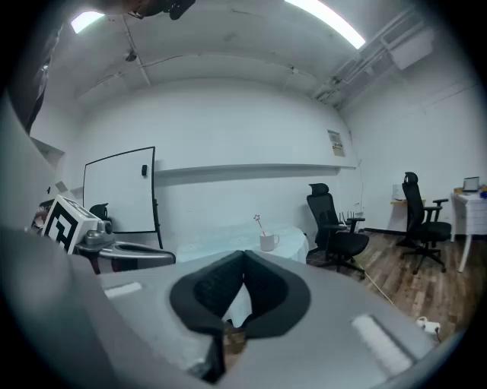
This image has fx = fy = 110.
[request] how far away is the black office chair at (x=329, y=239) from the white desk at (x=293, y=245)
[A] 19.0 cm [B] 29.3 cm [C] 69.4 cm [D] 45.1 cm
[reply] C
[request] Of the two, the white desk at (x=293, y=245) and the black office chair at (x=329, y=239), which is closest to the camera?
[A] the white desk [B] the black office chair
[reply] A
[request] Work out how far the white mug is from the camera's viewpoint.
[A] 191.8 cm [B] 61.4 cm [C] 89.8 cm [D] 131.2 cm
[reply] B
